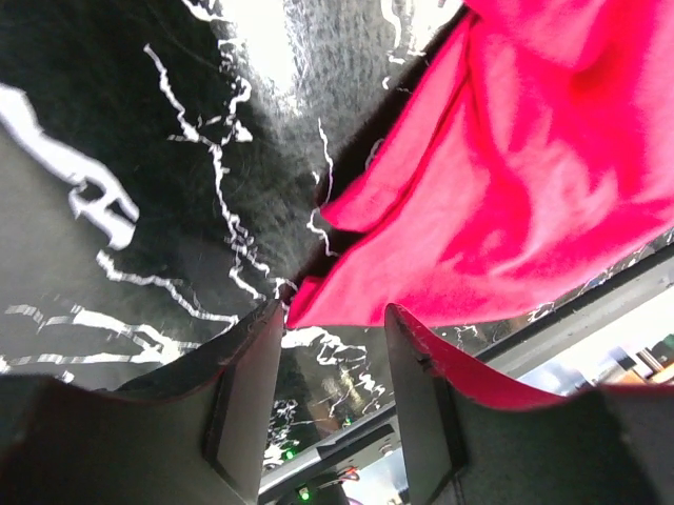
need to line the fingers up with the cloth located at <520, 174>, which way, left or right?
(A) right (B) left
(A) right
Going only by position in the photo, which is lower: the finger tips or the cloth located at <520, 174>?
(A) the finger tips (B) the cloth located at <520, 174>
(A) the finger tips
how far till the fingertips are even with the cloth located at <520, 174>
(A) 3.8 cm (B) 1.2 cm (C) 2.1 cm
(A) 3.8 cm
